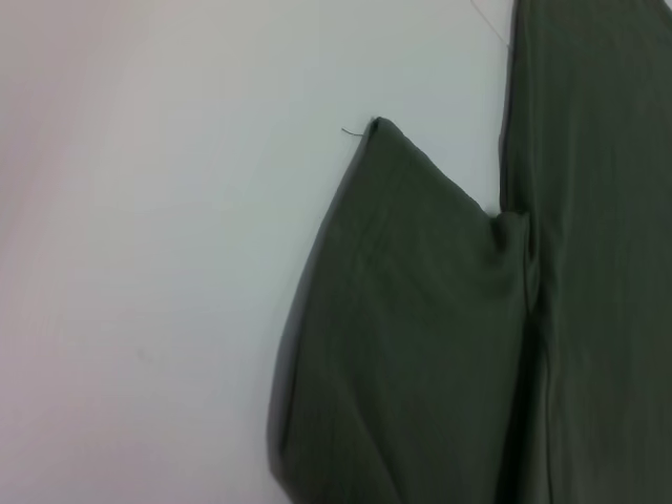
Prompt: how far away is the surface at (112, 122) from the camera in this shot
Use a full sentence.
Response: The estimated depth of the surface at (112, 122) from the camera is 0.170 m.

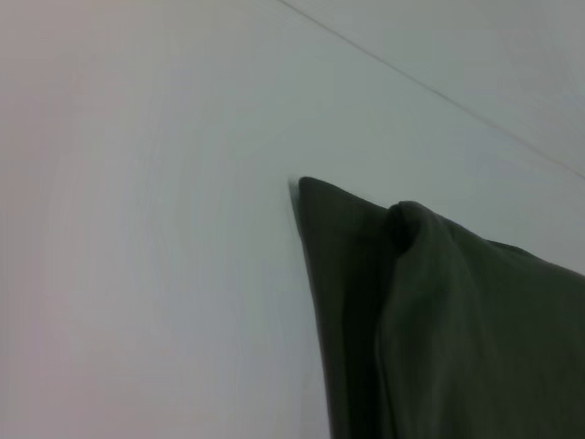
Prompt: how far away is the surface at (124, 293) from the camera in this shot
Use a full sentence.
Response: The estimated depth of the surface at (124, 293) from the camera is 0.187 m.

